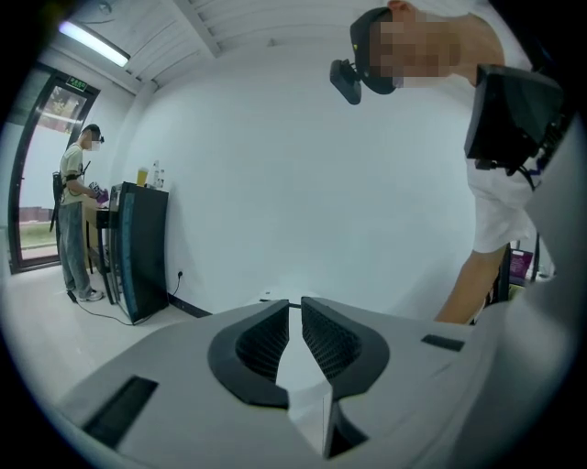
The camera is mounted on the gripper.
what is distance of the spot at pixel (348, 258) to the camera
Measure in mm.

769 millimetres

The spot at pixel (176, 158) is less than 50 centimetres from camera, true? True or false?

false

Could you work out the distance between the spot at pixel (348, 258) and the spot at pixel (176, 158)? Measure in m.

1.566 metres

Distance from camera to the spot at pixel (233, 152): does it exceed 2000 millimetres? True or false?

false

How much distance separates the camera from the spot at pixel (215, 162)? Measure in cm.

86.0 centimetres

